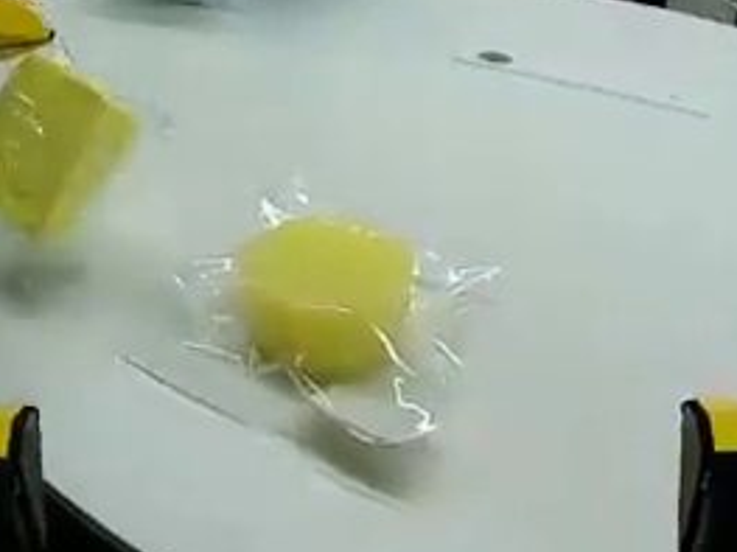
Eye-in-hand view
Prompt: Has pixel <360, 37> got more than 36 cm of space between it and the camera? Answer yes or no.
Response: yes

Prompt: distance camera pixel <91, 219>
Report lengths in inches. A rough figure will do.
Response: 13 in

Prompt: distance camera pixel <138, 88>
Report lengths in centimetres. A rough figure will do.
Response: 50 cm

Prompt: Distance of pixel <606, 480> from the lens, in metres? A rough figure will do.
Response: 0.21 m

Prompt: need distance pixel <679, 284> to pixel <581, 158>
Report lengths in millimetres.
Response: 155 mm

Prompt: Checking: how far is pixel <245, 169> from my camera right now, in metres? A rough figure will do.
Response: 0.39 m

